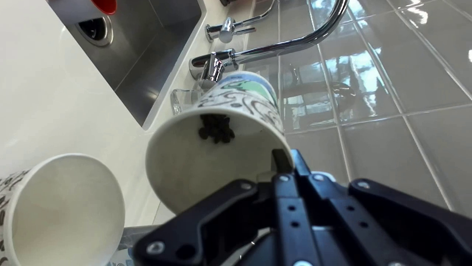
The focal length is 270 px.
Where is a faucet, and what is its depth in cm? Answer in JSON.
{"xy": [222, 31], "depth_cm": 75.1}
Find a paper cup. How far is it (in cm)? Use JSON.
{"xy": [63, 203], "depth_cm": 23.0}
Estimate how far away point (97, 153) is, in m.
0.347
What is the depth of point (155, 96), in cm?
57.2
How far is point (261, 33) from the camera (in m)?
0.823
